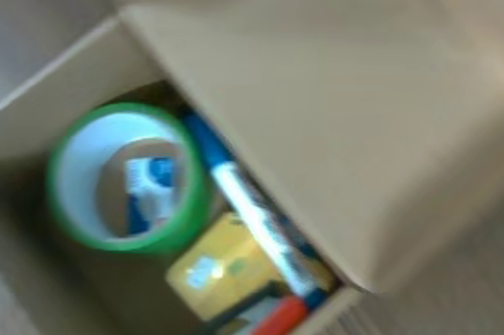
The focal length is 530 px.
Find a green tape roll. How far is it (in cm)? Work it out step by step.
Pixel: (122, 124)
Edges: (47, 178), (207, 178)
Size in the image = 207 − 47 = 160 px
Physical size ≈ 9.5 cm
Depth = focal length × physical size / size in the image = 530 × 9.5 / 160 = 31.5 cm
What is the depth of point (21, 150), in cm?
30.6
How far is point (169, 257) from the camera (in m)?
0.35
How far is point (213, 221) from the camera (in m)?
0.35
